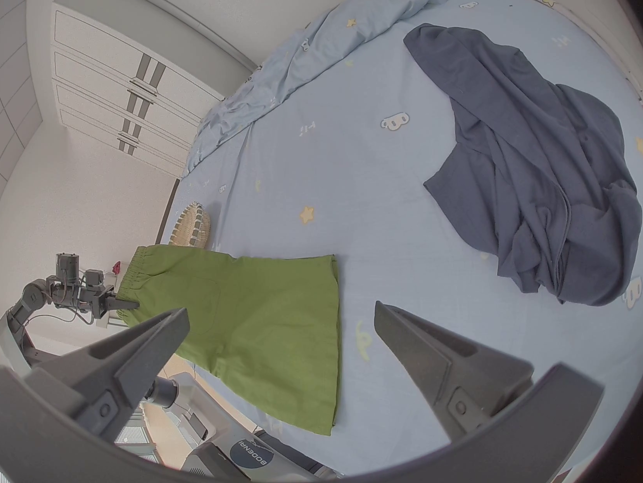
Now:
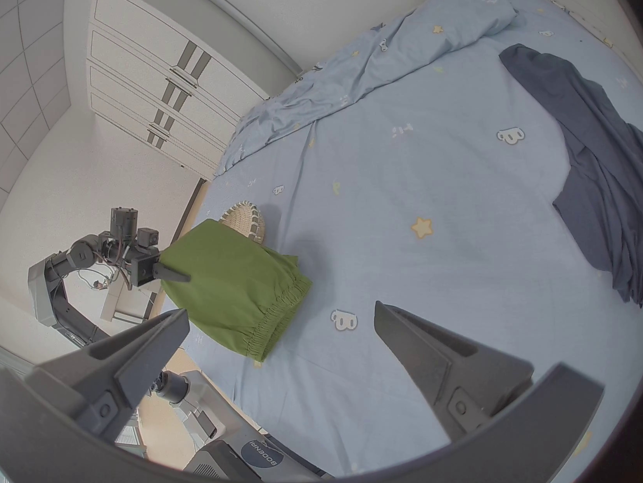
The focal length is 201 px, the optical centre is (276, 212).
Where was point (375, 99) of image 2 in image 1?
[295, 99]
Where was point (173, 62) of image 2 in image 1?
[132, 74]
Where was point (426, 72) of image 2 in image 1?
[338, 68]
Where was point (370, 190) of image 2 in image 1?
[278, 185]
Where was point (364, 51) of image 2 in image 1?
[290, 52]
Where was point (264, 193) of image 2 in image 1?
[213, 193]
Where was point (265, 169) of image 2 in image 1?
[216, 170]
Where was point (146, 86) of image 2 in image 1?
[110, 98]
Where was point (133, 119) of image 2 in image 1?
[103, 130]
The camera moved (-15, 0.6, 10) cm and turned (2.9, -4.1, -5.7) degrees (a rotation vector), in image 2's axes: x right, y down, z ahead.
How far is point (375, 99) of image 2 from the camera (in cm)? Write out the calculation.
Match in image 1: (295, 99)
Lens distortion: too large to triangulate
Depth ≈ 50.3 cm
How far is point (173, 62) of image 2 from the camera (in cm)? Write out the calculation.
Match in image 1: (132, 74)
Lens distortion: too large to triangulate
Depth ≈ 111.5 cm
